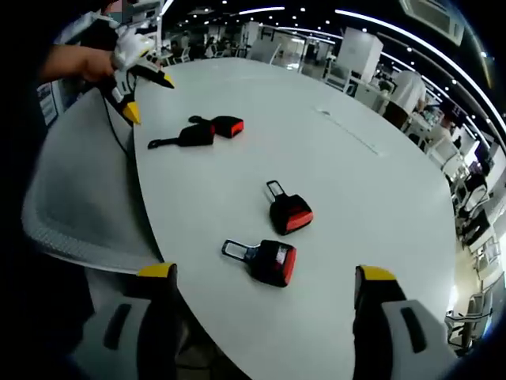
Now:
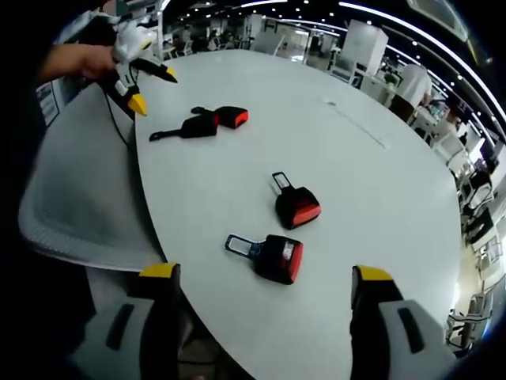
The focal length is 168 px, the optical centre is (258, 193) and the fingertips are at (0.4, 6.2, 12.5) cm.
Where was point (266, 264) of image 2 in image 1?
[261, 268]
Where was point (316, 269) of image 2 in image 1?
[310, 272]
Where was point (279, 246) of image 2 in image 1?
[273, 251]
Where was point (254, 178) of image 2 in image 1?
[249, 186]
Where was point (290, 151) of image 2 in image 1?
[284, 160]
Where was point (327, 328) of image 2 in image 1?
[324, 331]
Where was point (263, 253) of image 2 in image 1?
[258, 257]
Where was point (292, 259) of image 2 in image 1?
[285, 262]
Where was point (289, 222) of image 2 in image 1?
[283, 227]
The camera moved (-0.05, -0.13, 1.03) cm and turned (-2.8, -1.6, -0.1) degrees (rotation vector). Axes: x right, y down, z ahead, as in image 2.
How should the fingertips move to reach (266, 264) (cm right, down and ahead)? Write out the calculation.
Match in image 1: (261, 268)
Lens distortion: small
Without the rotation = (261, 268) rotated by (2.8, 1.6, 0.1) degrees = (265, 258)
Parallax in y = 258 - 264 = -6 px, too small to triangulate
Estimated depth ≈ 16.8 cm
Right of the camera ≈ 0.9 cm
Down from the camera ≈ 7.6 cm
From the fingertips = (right, down, depth) - fingertips = (0.9, 7.6, 16.8) - (0.4, 6.2, 12.5) = (0.5, 1.4, 4.3) cm
Between the fingers? no
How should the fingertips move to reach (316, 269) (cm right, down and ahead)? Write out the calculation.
Match in image 1: (310, 272)
Lens distortion: too large to triangulate
Estimated depth ≈ 18.5 cm
Right of the camera ≈ 7.3 cm
Down from the camera ≈ 9.5 cm
From the fingertips = (right, down, depth) - fingertips = (7.3, 9.5, 18.5) - (0.4, 6.2, 12.5) = (6.9, 3.3, 6.0) cm
Between the fingers? no
